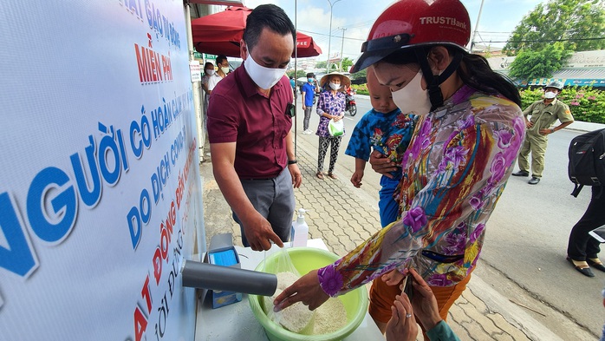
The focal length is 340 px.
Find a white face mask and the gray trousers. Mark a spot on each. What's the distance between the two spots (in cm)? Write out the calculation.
White face mask: at (413, 97), depth: about 82.2 cm
Gray trousers: at (271, 203), depth: about 135.6 cm
Difference across the image: about 49.2 cm
Depth difference = 135.6 - 82.2 = 53.4 cm
Distance = sqrt(difference across the image^2 + depth difference^2) = sqrt(49.2^2 + 53.4^2) = 72.6 cm
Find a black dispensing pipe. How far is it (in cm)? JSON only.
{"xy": [227, 278], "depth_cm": 75.4}
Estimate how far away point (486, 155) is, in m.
0.684
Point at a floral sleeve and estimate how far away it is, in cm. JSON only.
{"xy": [439, 200], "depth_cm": 70.0}
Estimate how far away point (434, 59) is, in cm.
76.2
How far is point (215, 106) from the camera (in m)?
1.088
